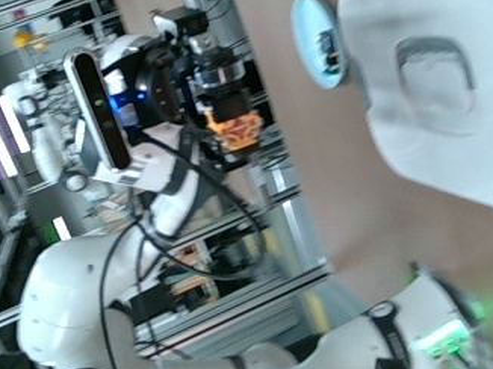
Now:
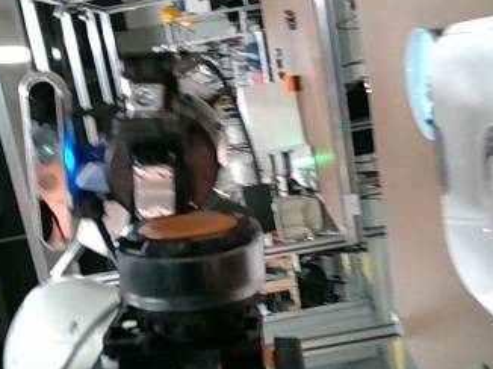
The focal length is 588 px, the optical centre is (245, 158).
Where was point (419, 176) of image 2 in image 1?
[322, 124]
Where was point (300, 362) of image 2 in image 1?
on the gripper
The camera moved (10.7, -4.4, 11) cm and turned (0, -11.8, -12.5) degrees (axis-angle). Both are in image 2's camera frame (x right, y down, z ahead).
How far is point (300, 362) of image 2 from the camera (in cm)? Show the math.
In image 1: it moves with the camera, so can't triangulate
Depth ≈ 14.0 cm
